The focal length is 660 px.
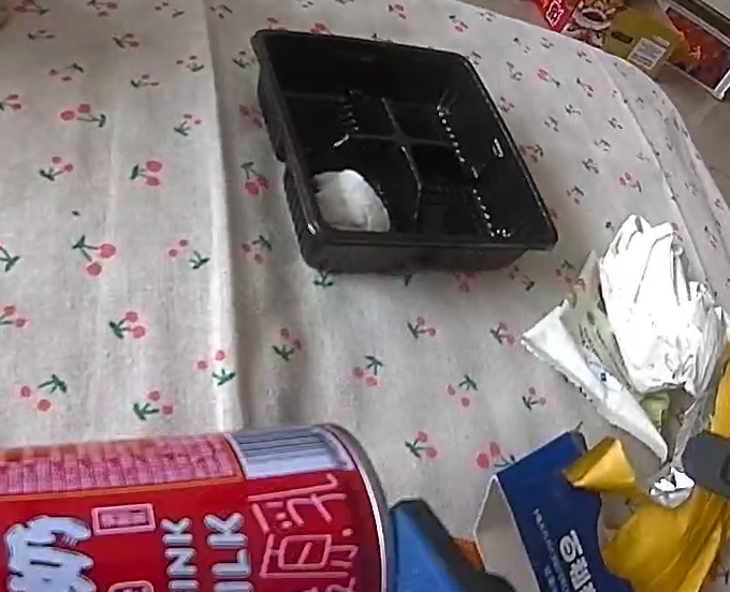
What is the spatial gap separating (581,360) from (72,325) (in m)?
0.20

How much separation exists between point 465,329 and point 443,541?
6.84 inches

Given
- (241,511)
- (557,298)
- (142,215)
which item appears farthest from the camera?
(557,298)

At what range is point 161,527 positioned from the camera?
0.09m

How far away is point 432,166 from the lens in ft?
0.97

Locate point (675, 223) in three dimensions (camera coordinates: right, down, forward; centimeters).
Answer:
(20.1, -4.6, 38.5)

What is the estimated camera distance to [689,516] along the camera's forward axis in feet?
0.77

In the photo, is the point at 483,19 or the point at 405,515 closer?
the point at 405,515

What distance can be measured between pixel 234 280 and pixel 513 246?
113mm

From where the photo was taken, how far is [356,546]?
10.1 cm

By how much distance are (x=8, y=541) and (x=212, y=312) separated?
14.5 centimetres

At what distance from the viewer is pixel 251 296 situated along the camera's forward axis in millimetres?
231

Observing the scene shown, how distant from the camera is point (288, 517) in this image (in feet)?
0.33

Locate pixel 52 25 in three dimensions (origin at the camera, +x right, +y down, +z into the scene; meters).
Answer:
(-0.138, -0.132, 0.268)

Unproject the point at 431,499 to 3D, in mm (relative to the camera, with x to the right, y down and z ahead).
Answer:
(26, 69, 225)

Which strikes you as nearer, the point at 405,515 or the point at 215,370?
the point at 405,515

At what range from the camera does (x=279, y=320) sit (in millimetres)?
234

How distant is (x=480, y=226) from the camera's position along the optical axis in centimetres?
30.5

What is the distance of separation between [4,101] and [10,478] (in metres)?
0.21

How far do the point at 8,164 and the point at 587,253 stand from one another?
10.77 inches

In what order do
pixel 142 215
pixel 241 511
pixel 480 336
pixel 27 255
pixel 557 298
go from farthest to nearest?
pixel 557 298, pixel 480 336, pixel 142 215, pixel 27 255, pixel 241 511

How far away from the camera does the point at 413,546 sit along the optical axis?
0.10 metres

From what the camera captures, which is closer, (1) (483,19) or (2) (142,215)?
(2) (142,215)
